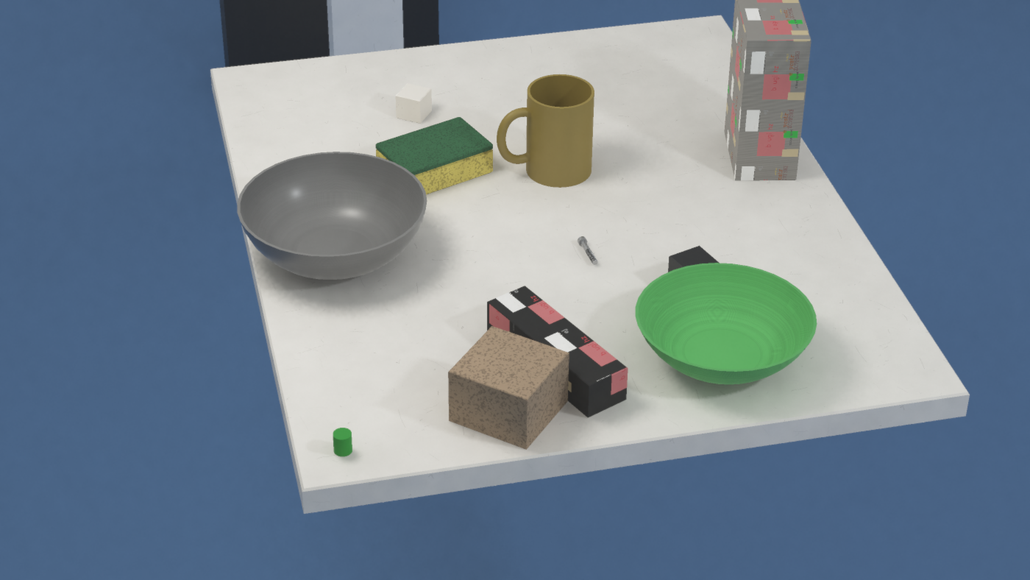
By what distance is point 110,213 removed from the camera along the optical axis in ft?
11.03

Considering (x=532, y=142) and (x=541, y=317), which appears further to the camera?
(x=532, y=142)

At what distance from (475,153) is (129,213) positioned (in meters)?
1.34

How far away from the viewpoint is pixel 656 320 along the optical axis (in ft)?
6.37

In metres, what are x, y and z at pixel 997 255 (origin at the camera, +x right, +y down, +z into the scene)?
(0.788, -0.057, 3.287)

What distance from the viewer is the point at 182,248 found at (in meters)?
3.28

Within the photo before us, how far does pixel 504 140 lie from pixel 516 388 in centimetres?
42.8

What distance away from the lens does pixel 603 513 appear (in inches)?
109.28

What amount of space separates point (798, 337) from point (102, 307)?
60.54 inches

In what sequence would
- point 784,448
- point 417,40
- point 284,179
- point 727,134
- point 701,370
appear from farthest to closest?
1. point 417,40
2. point 784,448
3. point 727,134
4. point 284,179
5. point 701,370

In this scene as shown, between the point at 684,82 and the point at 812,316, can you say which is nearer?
the point at 812,316

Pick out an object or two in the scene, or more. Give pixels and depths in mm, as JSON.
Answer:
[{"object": "cap", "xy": [342, 441], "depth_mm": 1801}]

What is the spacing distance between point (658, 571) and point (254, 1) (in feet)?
4.63

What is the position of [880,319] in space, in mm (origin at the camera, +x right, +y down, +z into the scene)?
(361, 29, 1986)

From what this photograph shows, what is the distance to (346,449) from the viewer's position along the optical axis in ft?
5.93

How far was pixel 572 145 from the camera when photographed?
2.15m

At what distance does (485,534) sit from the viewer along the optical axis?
2739 mm

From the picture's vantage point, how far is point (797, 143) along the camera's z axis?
85.04 inches
